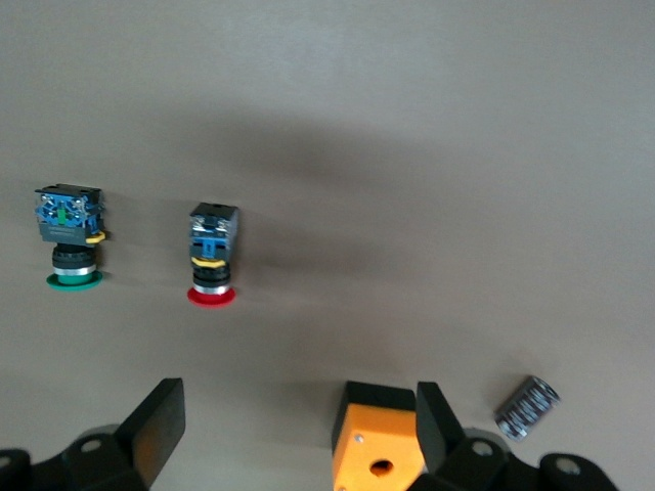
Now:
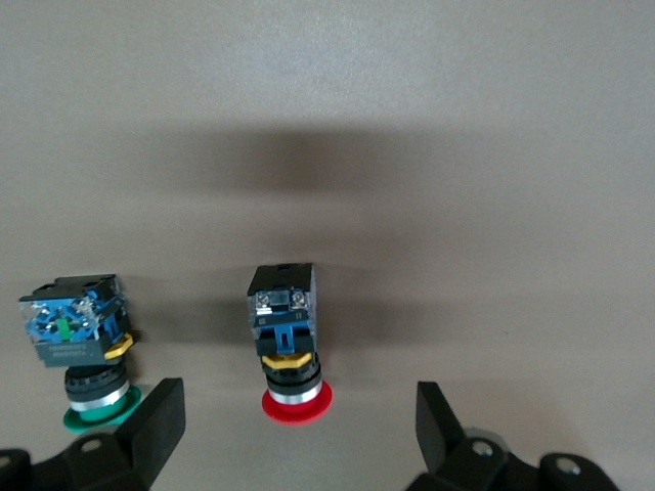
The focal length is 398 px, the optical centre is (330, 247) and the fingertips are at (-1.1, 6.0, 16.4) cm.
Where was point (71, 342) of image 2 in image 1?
[65, 226]
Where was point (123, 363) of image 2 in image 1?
[95, 251]
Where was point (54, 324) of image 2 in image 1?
[55, 212]
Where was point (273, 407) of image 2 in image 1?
[193, 294]
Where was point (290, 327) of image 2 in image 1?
[213, 241]
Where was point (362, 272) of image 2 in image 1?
[275, 221]
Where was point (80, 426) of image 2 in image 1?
[57, 284]
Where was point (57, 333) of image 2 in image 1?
[56, 219]
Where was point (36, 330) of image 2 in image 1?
[41, 214]
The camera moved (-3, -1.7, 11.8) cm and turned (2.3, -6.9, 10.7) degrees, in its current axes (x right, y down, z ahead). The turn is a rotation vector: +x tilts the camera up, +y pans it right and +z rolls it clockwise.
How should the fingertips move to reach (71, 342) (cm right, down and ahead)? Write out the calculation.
In image 1: (65, 226)
Lens distortion: small
Without the rotation = (65, 226) rotated by (-2.3, 6.9, -10.7) degrees = (131, 285)
Parallax in x = 131 - 71 = 60 px
Pixels from centre = 131 - 330 = -199 px
Depth = (focal length × move right - pixels from centre × move ahead) / parallax = (398 × (-3) - (-199) × 11.8) / 60 = (-1194 - (-2348.2)) / 60 = 1154.2 / 60 = 19.2 cm
Right of the camera ≈ -12.6 cm
Down from the camera ≈ 4.7 cm
From the fingertips = (right, down, depth) - fingertips = (-12.6, 4.7, 19.2) - (-1.1, 6.0, 16.4) = (-11.5, -1.3, 2.8) cm
Between the fingers? no
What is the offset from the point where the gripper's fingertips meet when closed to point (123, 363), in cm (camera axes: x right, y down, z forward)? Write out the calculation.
In image 1: (95, 251)
Lens distortion: small
Without the rotation = (95, 251) rotated by (-2.3, 6.9, -10.7) degrees = (161, 303)
Parallax in y = 303 - 363 = -60 px
Pixels from centre = 303 - 247 = 56 px
Depth = (focal length × move down - pixels from centre × move ahead) / parallax = (398 × (-1.7) - 56 × 11.8) / (-60) = (-676.6 - 660.8) / (-60) = -1337.4 / (-60) = 22.3 cm
Right of the camera = (x - centre x) × depth / focal length = (123 - 330) × 22.3 / 398 = -11.6 cm
Down from the camera = (y - centre y) × depth / focal length = (363 - 247) × 22.3 / 398 = 6.5 cm
From the fingertips = (right, down, depth) - fingertips = (-11.6, 6.5, 22.3) - (-1.1, 6.0, 16.4) = (-10.5, 0.5, 5.9) cm
Between the fingers? no
